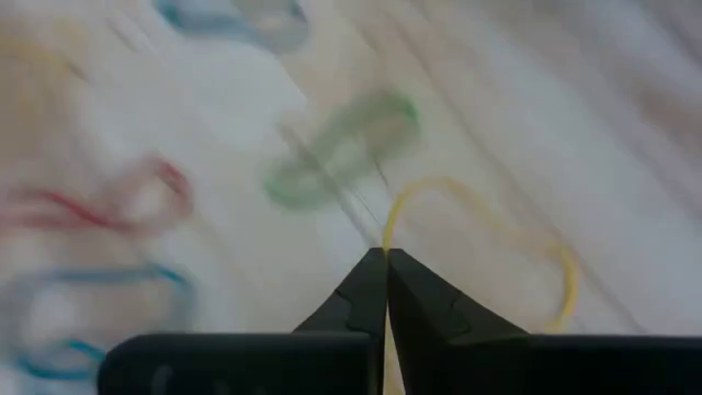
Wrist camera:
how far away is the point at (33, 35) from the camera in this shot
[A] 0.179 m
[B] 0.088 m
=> [A]
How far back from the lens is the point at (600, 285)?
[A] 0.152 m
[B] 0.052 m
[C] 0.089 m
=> [A]
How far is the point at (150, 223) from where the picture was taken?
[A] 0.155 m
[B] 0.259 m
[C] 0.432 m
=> [A]
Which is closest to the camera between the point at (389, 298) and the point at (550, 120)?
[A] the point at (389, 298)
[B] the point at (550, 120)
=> [A]
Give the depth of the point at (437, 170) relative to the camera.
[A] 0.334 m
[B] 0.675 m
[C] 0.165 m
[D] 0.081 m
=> [C]
